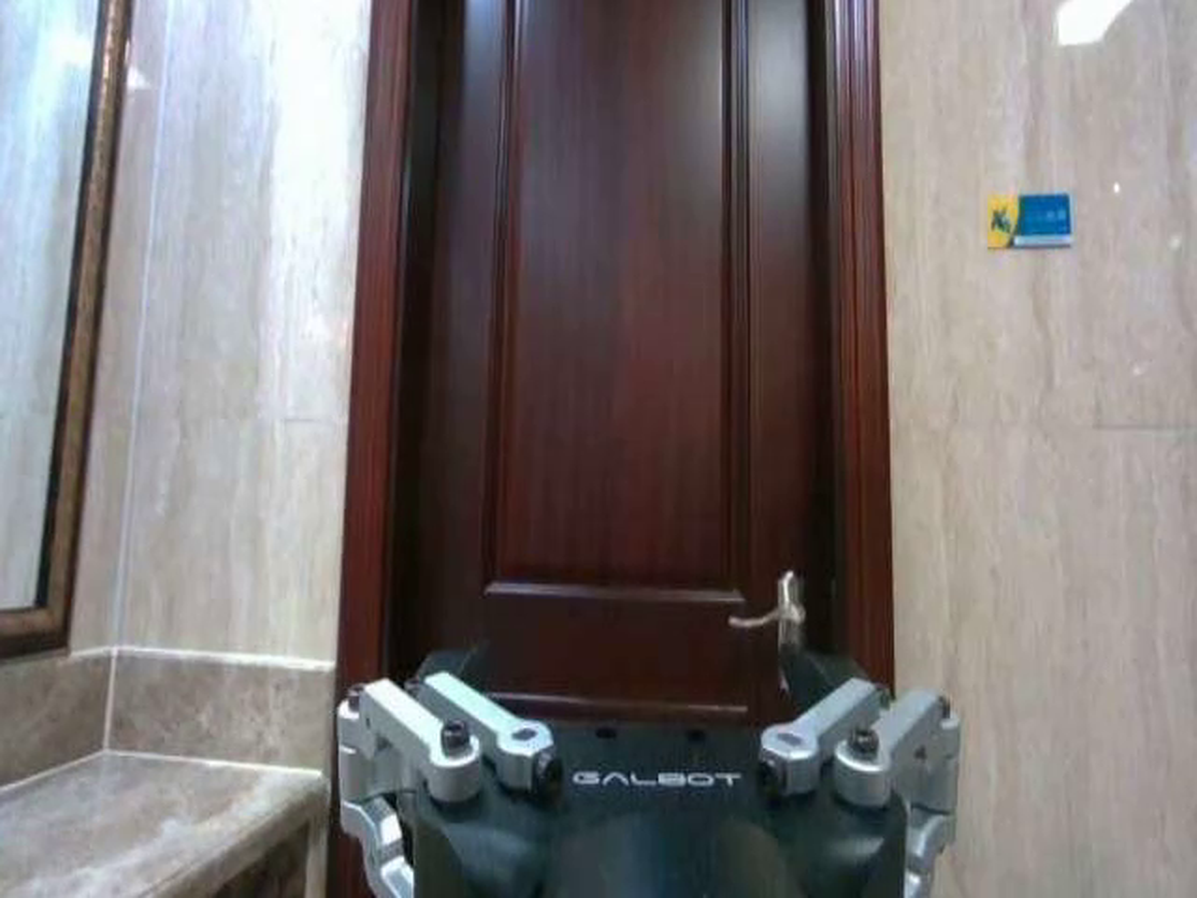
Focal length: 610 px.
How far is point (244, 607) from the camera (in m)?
0.943
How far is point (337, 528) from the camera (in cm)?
94.4
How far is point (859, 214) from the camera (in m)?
0.901
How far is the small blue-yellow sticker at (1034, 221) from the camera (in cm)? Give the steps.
True size ≈ 11.6 cm
Opposite edges: (988, 221), (1070, 221)
Size in the image = 1070 - 988 = 82 px
Distance from the camera = focal length * true size / size in the image = 610 * 11.6 / 82 = 86.3 cm
